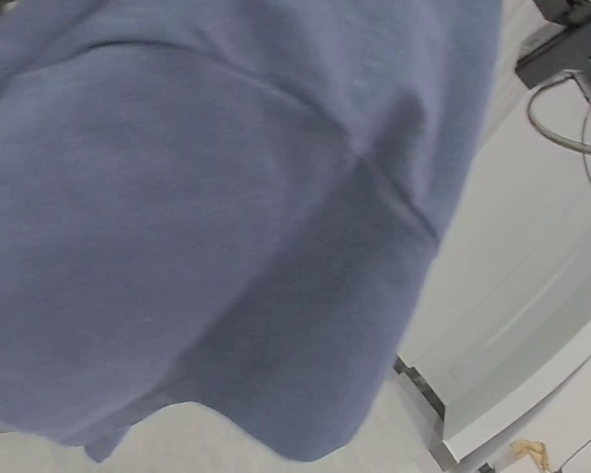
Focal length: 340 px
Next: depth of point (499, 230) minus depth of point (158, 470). About 1.90 meters.
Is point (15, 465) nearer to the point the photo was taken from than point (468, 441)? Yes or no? Yes.
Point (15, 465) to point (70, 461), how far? About 0.08 meters.
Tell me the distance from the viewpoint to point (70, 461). About 0.33 meters.
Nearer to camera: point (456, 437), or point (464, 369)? Point (456, 437).
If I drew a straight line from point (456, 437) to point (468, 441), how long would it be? About 0.07 meters.
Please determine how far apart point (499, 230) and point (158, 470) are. About 2.54 meters.
